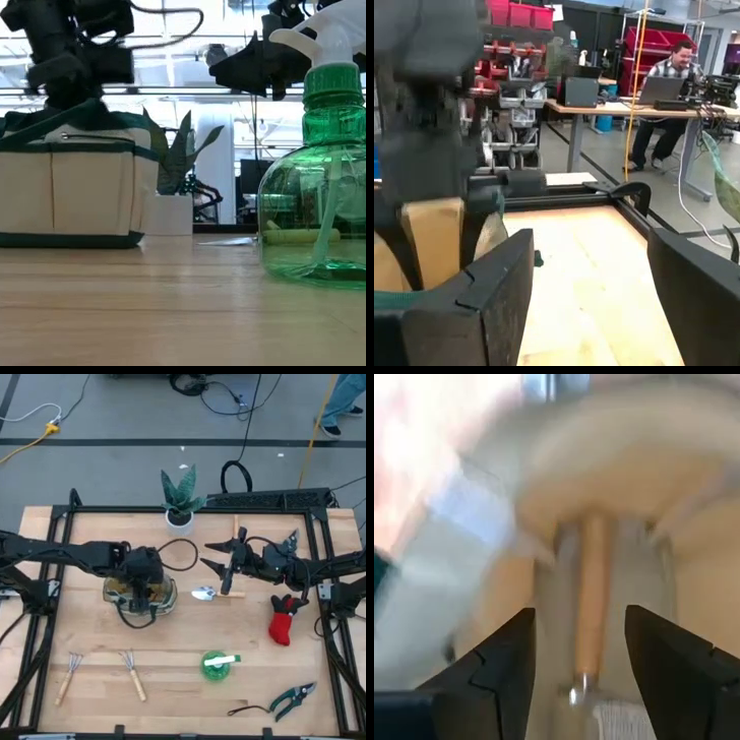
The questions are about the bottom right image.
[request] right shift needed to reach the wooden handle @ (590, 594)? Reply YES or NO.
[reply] YES
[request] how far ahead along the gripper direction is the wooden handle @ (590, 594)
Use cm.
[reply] Approx. 9 centimeters
